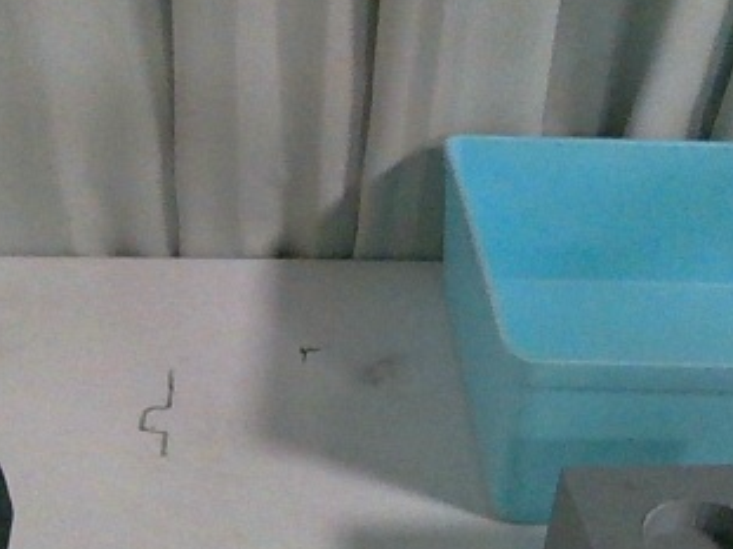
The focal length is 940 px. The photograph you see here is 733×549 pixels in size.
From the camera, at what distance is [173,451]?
0.48 m

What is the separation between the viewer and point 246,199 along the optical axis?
62.0 centimetres

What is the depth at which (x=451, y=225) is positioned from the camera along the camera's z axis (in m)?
0.56

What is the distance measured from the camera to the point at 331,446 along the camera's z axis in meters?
0.49

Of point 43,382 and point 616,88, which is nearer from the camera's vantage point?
point 43,382

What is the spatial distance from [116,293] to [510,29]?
11.58 inches

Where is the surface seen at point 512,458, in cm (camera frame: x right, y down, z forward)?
(6.4, 8.2, 42.6)

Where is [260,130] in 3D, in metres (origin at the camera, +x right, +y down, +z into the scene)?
(-0.067, -0.090, 0.588)

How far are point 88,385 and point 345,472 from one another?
157mm

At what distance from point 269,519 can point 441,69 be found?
0.28m

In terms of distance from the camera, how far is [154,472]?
467 millimetres

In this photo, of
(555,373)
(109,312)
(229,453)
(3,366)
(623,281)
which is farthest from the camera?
(623,281)

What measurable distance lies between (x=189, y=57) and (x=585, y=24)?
24.1 centimetres

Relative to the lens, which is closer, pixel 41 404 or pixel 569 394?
pixel 569 394

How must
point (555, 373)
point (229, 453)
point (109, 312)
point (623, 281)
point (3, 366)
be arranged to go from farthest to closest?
point (623, 281), point (109, 312), point (3, 366), point (229, 453), point (555, 373)

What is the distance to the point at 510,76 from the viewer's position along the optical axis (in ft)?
1.90

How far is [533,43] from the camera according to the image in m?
0.57

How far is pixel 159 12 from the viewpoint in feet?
1.80

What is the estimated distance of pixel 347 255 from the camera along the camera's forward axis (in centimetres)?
65.5

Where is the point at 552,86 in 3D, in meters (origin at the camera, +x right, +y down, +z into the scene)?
(0.116, -0.119, 0.604)

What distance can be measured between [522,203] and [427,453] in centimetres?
19.6

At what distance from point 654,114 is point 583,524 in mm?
340

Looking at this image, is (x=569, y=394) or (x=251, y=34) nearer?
(x=569, y=394)
